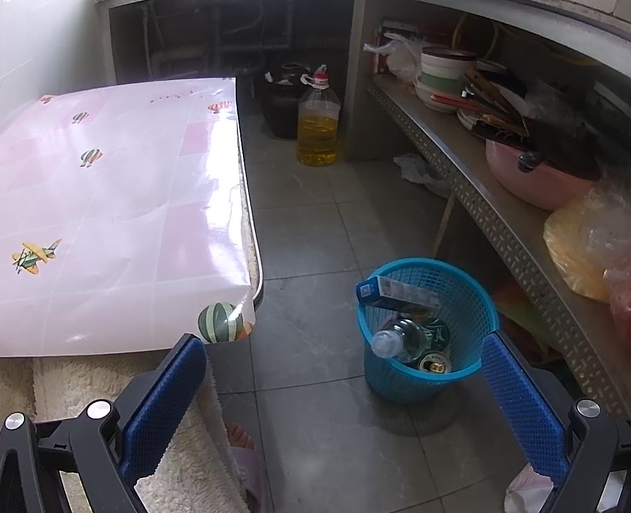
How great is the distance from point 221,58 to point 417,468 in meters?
1.593

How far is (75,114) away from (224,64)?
3.418 ft

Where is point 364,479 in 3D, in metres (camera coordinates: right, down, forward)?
(0.080, 0.403, 0.528)

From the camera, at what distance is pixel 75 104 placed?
0.515 meters

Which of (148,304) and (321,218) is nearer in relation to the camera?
(148,304)

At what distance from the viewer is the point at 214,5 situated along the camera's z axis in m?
1.088

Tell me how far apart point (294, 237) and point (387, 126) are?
51.7 centimetres

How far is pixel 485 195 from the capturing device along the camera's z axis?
0.494 metres

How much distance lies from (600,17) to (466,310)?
554 millimetres

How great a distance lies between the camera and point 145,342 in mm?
212

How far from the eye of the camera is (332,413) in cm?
61.9

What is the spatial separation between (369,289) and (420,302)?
12.1cm

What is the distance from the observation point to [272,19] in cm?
117.6

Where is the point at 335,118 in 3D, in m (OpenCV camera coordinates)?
(0.062, -0.466, 1.106)

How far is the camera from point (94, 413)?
0.066 meters

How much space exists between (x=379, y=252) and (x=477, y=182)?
417 mm

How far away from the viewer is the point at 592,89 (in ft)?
1.487

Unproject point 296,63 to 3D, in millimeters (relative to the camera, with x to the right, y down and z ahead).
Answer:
(-88, -760, 1222)

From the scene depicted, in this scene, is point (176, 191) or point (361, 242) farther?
point (361, 242)

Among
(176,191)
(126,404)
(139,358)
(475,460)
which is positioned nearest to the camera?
(126,404)

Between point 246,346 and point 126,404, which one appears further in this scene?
point 246,346

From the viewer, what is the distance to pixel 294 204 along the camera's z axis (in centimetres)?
104.2

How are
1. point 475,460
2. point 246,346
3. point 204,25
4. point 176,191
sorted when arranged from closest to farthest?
point 176,191
point 475,460
point 246,346
point 204,25
